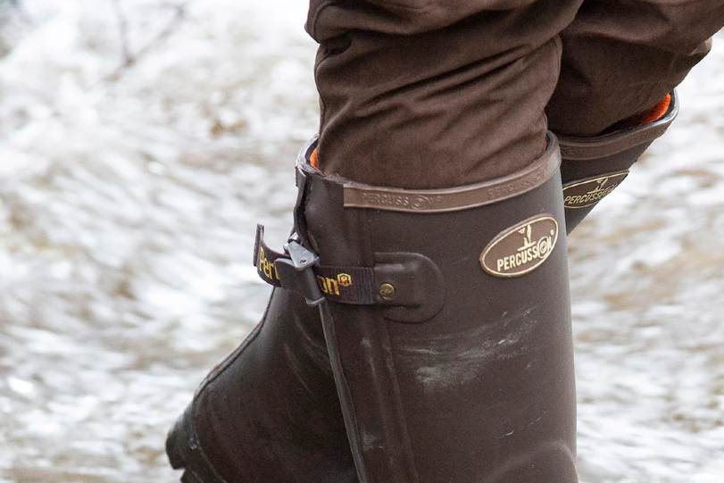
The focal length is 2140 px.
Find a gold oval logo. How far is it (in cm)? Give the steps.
Position in the image: (521, 247)
Opposite edges: (485, 270), (557, 225)
Size in pixels = √((557 − 485)² + (270 − 225)²) = 85 px
True size ≈ 4.8 cm
Depth = focal length × true size ÷ size in pixels = 2140 × 4.8 ÷ 85 = 120.8 cm
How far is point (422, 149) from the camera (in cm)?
117.3
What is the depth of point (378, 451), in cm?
125.7
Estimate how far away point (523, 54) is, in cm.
116.8
